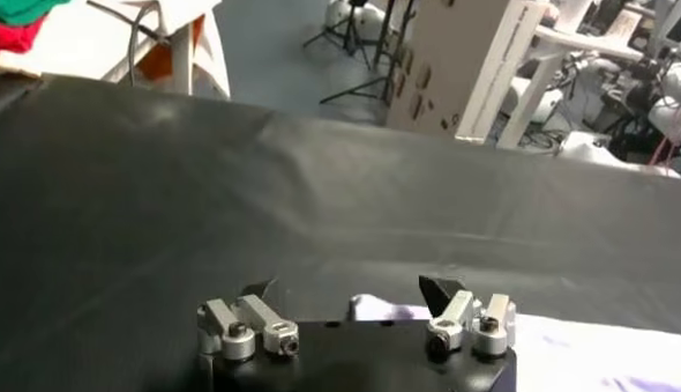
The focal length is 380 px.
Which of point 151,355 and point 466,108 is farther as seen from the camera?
point 466,108

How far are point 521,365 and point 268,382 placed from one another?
0.506 ft

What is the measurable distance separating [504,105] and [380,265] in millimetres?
2748

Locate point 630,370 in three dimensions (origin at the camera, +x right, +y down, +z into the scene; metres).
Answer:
(0.175, 0.105, 0.228)

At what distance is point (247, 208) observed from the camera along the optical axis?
27.0 centimetres

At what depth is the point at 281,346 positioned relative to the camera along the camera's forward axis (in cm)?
15.1

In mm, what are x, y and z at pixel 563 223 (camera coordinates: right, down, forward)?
(201, 25, 341)

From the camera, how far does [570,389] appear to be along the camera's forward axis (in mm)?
210

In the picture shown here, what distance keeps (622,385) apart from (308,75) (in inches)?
100.20

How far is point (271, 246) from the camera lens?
247mm

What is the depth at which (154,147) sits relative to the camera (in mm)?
301

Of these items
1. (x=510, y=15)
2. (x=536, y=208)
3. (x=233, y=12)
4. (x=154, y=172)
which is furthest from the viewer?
(x=233, y=12)

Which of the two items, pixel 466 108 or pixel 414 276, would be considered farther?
pixel 466 108

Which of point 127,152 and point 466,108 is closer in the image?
point 127,152

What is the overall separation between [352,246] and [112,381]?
0.504ft

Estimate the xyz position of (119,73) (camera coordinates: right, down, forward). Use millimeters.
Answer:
(-268, -148, 453)

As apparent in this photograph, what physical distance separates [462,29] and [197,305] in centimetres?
126.3

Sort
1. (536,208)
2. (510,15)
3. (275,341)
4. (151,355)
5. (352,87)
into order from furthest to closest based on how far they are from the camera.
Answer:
(352,87)
(510,15)
(536,208)
(151,355)
(275,341)

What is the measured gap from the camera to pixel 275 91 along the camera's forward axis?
2264 millimetres

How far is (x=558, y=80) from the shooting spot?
1915 mm

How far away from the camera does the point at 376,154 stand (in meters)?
0.363

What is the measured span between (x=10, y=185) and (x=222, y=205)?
0.132 metres

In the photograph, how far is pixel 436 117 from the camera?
135.3cm
